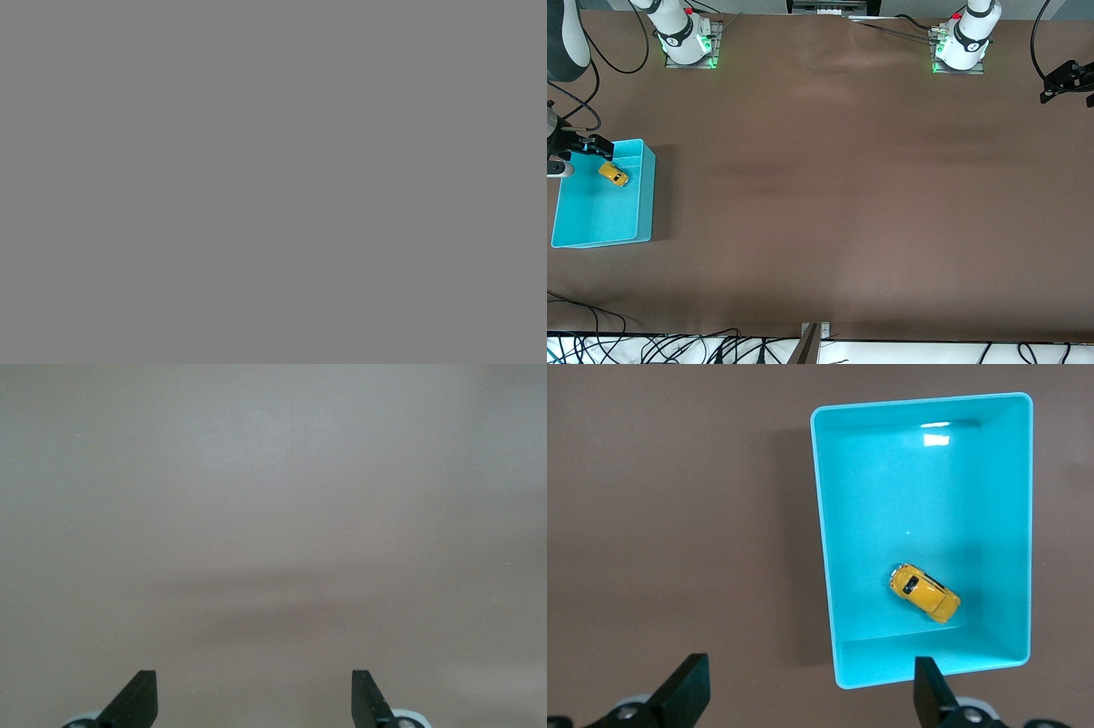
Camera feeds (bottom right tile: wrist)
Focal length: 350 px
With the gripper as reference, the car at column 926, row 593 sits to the right.
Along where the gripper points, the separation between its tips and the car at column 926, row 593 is 30.7 cm.
